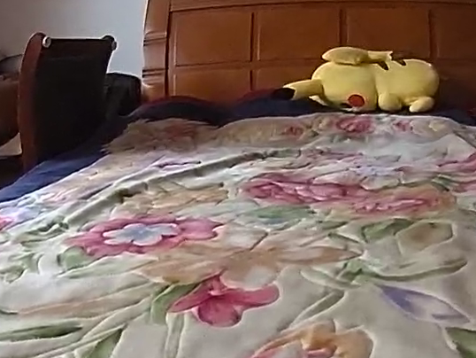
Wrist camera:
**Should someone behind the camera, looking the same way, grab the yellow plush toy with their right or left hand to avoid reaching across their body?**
right

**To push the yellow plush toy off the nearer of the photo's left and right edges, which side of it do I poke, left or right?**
left

